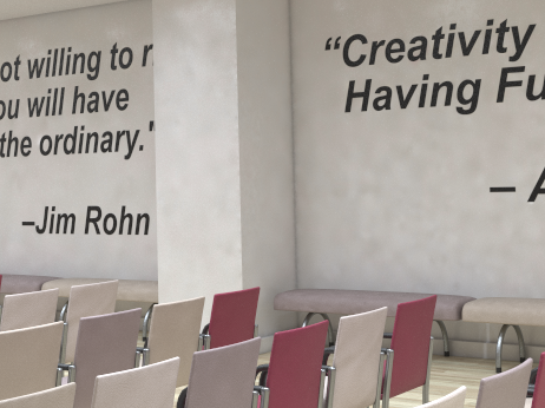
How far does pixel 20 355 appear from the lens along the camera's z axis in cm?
511

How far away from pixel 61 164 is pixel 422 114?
4576mm

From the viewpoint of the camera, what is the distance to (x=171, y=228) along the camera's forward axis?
9.80m

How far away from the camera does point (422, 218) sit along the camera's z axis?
9216 mm

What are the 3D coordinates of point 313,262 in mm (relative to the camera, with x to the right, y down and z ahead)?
(385, 545, 9916)

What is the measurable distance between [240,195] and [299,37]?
1.71m

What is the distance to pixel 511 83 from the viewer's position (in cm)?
867

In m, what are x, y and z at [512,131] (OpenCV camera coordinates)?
(2.01, -0.61, 8.69)

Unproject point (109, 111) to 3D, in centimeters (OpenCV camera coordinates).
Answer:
(-178, -101, 1140)

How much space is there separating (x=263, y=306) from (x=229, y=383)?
5158mm

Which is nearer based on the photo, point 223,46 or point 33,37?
point 223,46

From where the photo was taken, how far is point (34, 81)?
39.6ft

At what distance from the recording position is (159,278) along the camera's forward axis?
991cm

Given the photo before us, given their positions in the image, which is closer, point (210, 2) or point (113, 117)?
point (210, 2)

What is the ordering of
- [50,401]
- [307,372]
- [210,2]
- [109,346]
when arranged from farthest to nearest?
[210,2] > [109,346] > [307,372] > [50,401]

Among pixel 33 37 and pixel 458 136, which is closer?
pixel 458 136

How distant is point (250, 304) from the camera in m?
6.59

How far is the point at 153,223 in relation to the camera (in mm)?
11070

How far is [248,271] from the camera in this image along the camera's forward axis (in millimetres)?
9416

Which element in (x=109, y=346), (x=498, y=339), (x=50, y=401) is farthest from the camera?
(x=498, y=339)

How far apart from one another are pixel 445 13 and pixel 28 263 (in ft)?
19.2

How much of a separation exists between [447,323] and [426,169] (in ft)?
4.43

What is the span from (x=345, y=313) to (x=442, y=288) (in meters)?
0.89
